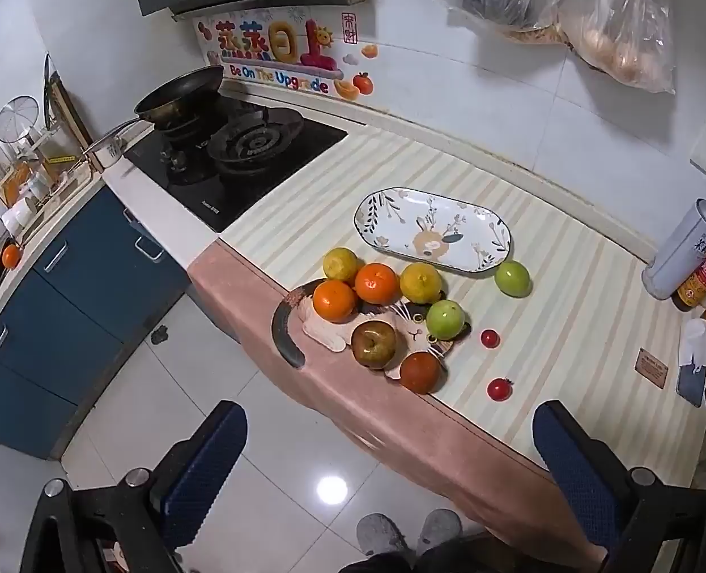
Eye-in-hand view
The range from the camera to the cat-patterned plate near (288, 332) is 53 cm.
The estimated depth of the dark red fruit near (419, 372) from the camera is 42 cm.
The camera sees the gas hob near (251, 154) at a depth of 76 cm.
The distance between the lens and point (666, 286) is 45 cm.
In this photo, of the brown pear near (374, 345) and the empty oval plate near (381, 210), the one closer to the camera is the brown pear.
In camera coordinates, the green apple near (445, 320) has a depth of 46 cm.
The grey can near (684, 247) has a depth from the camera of 38 cm.
